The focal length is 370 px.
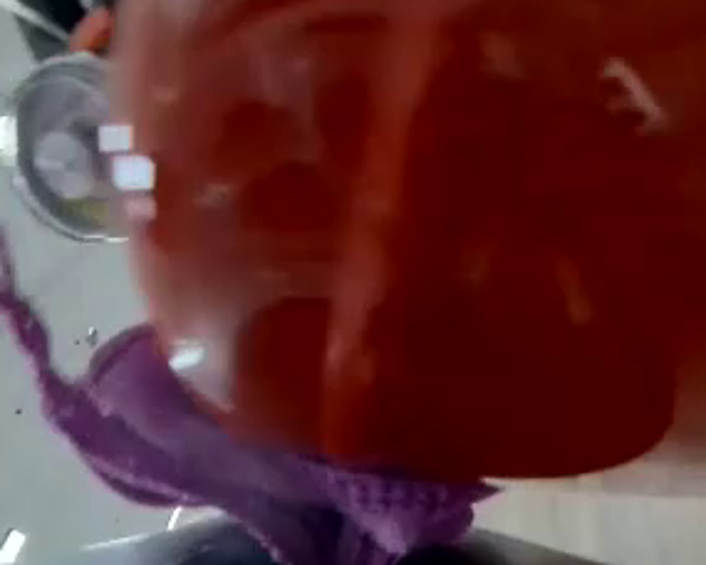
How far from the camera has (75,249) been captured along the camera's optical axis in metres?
3.171

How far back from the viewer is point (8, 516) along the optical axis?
7.884 feet

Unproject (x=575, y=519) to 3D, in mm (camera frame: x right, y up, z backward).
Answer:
(344, -350, -458)

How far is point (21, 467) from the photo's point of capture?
2645 millimetres

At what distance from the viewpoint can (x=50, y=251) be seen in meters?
2.887

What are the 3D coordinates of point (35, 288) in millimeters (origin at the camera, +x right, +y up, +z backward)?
(-2837, 12, -2768)

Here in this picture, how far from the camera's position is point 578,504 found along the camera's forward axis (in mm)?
468

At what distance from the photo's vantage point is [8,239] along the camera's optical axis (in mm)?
2415

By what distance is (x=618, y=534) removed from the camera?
362mm

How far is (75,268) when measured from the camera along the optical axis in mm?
3200

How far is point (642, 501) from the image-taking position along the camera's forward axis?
34.7 cm
